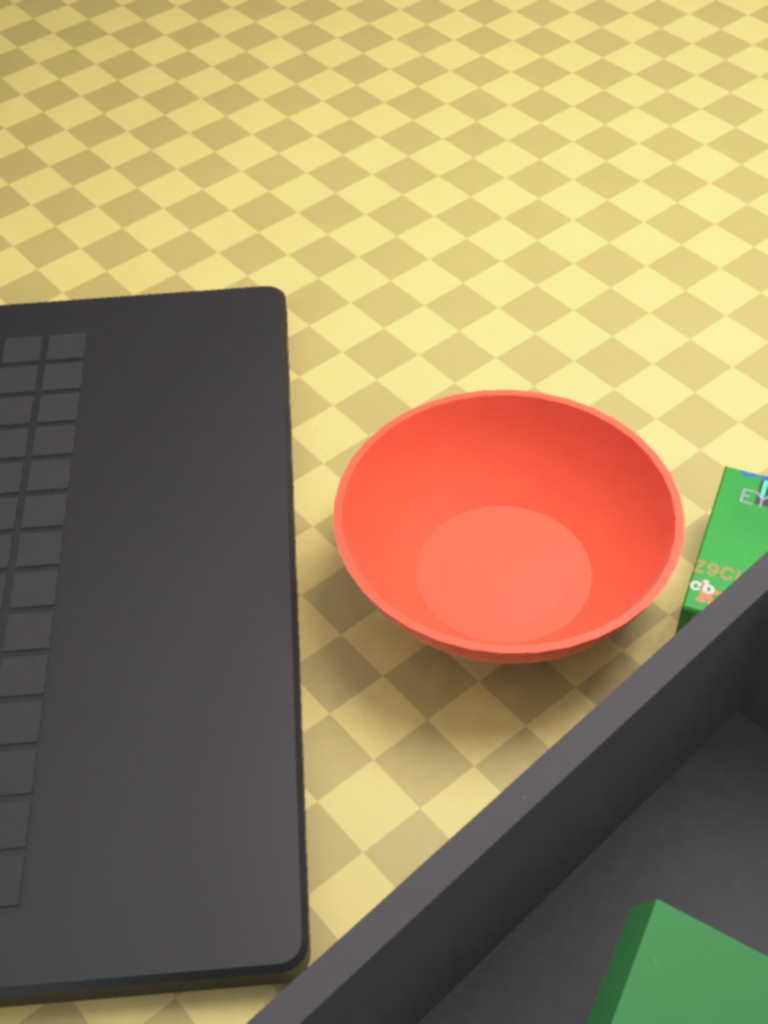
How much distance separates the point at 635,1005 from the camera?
32.5cm

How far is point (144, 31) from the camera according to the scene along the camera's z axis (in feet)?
2.501

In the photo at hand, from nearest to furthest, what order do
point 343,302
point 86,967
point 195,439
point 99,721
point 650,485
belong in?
point 86,967, point 99,721, point 650,485, point 195,439, point 343,302

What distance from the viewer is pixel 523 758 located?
43.3 cm

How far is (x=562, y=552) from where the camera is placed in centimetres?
48.6

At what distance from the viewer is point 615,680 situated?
0.453m

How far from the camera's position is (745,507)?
0.466m

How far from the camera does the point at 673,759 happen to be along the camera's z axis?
414 mm

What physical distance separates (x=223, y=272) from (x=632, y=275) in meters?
0.191

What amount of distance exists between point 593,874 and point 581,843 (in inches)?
0.67

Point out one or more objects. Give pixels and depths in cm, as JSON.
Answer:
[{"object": "bowl", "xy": [508, 524], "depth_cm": 49.6}]

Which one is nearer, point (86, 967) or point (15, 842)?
point (86, 967)

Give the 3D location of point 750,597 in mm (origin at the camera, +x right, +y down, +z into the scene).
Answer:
(108, 25, 381)

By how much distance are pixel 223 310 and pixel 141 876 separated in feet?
0.876

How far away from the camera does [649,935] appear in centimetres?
33.2

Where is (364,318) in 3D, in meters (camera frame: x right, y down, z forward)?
(-0.009, -0.087, 0.585)

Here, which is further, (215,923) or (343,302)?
(343,302)

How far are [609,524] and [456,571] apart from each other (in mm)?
60
